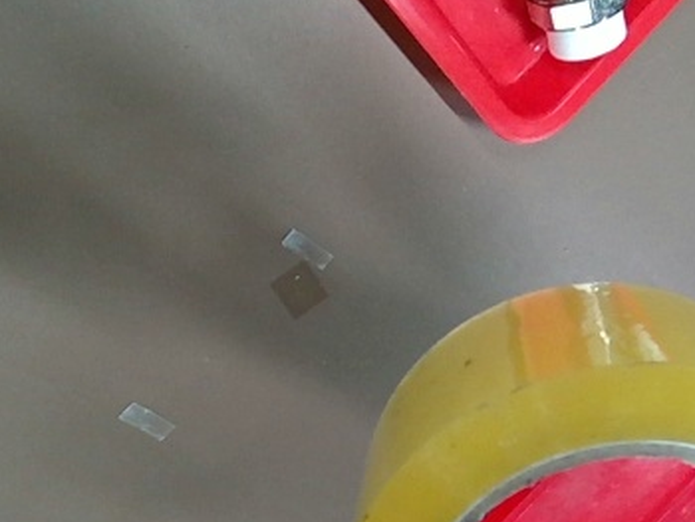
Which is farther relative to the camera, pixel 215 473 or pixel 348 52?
pixel 215 473

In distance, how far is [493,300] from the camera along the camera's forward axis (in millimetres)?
497

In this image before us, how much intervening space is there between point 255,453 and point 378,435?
33.7 cm

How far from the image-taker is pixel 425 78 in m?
0.405

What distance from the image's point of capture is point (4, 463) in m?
0.416

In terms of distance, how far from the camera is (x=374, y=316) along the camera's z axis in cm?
46.5

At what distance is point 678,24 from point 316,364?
29.8 cm

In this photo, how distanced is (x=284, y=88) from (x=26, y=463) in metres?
0.239

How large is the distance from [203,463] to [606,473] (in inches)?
13.65

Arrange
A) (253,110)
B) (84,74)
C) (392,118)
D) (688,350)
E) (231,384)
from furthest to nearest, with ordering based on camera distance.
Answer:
(231,384), (392,118), (253,110), (84,74), (688,350)

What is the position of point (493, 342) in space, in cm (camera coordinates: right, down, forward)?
(2.8, 1.6, 14.6)

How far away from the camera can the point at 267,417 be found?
0.468 m

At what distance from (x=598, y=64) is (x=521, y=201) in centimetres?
9.5

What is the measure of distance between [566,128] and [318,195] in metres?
0.159

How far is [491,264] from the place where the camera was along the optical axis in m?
0.482

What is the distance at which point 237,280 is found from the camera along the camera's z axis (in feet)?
1.371

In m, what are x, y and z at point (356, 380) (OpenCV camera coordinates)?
(0.006, 0.075, 0.482)

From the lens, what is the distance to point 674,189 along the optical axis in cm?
51.5

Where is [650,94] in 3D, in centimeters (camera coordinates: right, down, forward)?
(18.9, -10.4, 46.9)

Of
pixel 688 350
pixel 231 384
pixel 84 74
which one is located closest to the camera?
pixel 688 350

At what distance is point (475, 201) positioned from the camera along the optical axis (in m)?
0.454

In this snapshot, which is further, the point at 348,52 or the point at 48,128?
the point at 348,52

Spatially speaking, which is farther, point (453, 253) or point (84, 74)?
point (453, 253)
